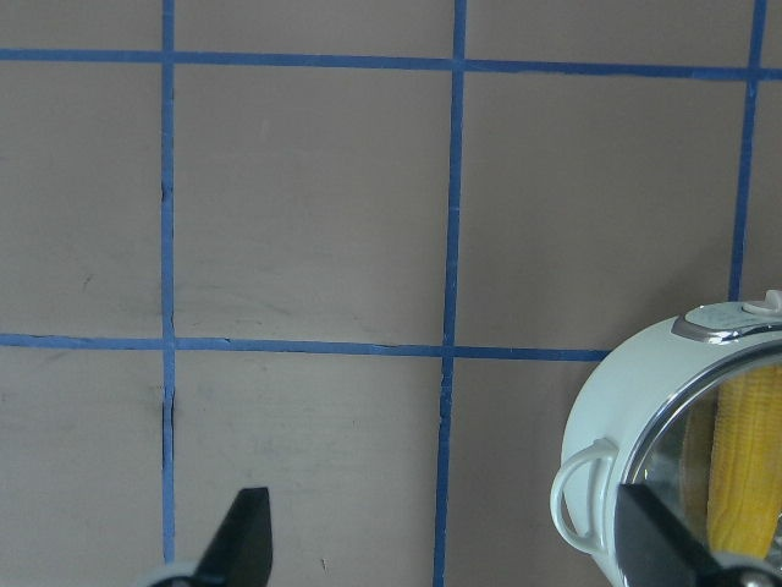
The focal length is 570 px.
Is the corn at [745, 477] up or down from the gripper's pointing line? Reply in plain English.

It's down.

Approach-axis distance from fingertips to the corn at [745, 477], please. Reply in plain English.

22.9 cm more.

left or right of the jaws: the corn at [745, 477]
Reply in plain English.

I'd say right.

